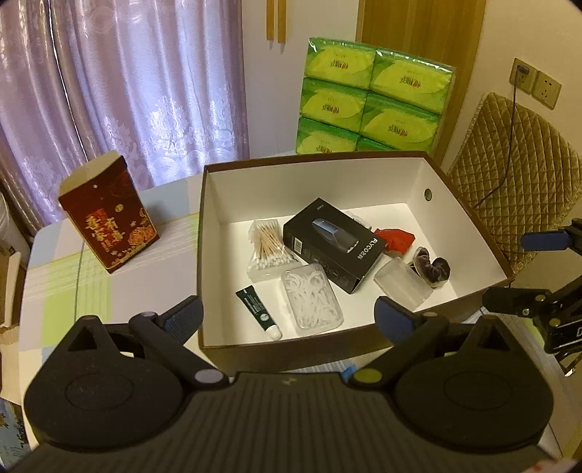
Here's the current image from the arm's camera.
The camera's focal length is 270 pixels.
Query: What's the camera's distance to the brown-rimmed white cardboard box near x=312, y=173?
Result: 38.6 centimeters
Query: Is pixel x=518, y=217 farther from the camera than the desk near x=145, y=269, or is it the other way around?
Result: Pixel x=518, y=217
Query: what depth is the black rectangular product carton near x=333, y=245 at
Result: 35.3 centimeters
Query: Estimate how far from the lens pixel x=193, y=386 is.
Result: 5.6 centimeters
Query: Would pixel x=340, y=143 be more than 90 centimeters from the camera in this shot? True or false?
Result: False
